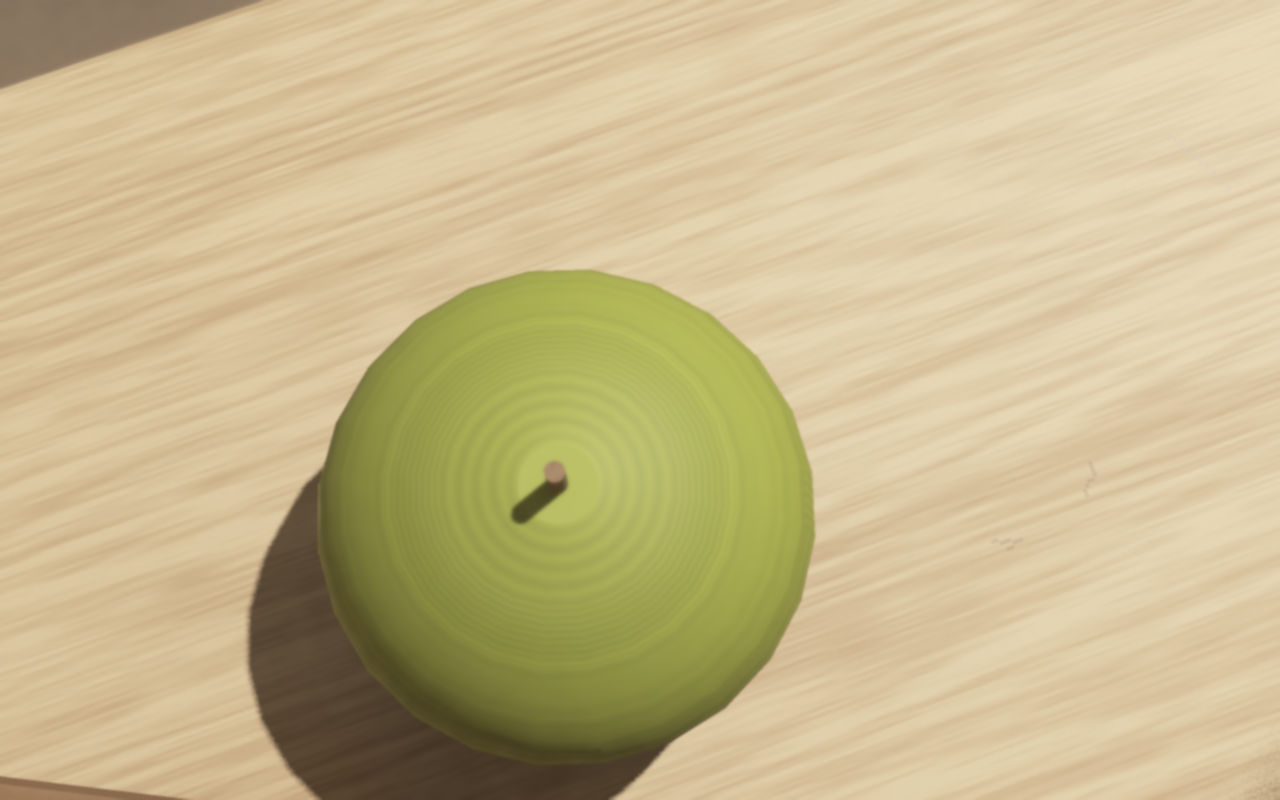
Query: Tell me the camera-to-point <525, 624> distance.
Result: Close to 20.6 centimeters.
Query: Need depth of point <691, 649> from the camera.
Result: The depth is 21.2 centimeters.
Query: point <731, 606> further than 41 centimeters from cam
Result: No
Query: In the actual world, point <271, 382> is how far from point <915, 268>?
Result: Roughly 10.4 centimeters.
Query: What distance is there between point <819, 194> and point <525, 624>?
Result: Somewhere around 10.3 centimeters.
